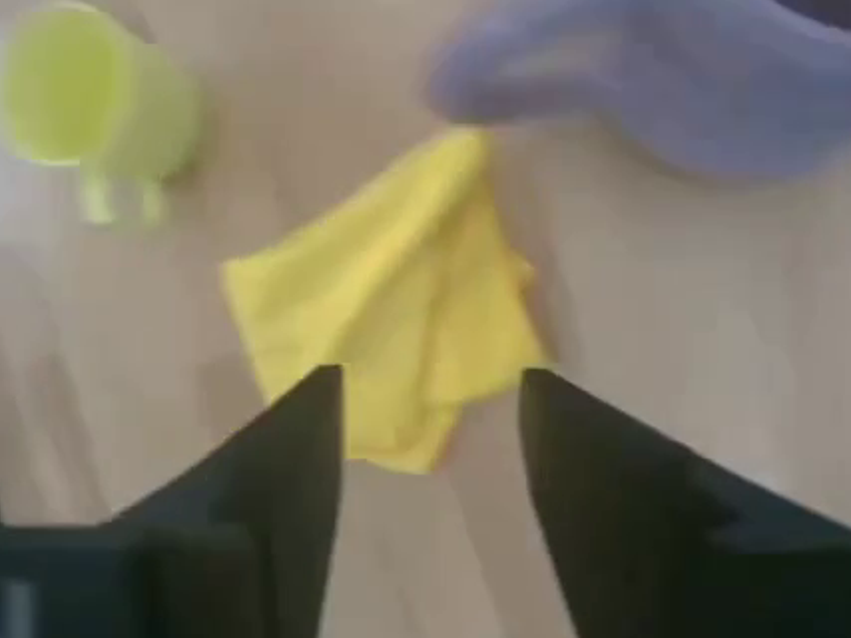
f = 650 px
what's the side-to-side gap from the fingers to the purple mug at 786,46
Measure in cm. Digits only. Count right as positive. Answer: +5.9
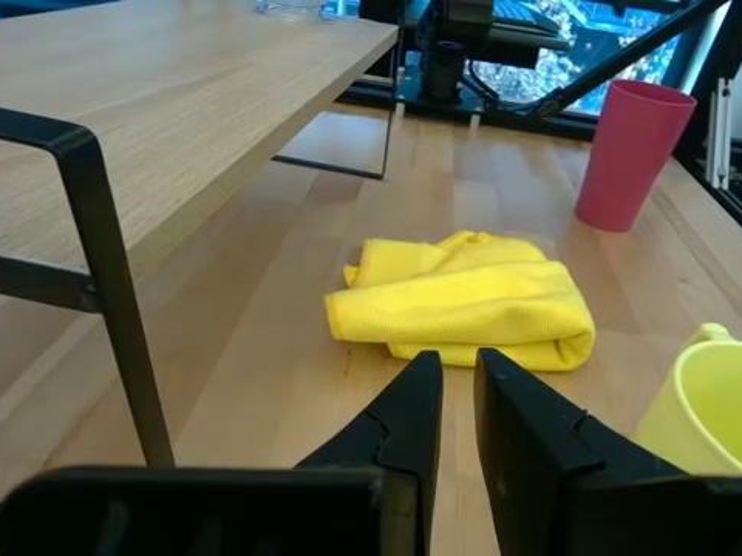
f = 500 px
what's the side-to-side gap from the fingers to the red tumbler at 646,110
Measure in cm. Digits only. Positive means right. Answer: +19.4
